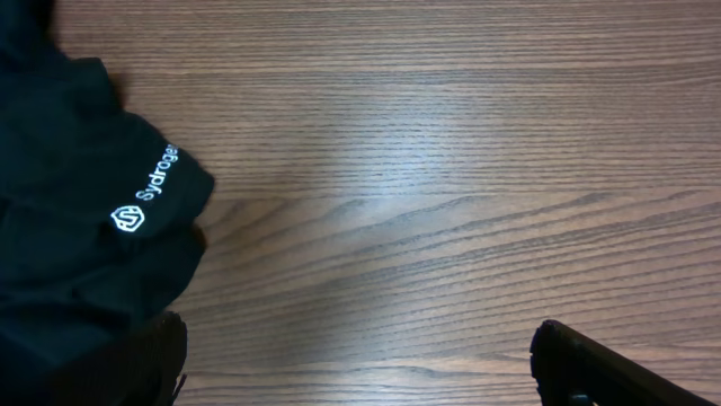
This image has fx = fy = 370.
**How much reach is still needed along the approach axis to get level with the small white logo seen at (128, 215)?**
0.118 metres

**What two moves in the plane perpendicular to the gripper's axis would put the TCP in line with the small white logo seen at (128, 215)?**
0.136 metres to the left and 0.028 metres down

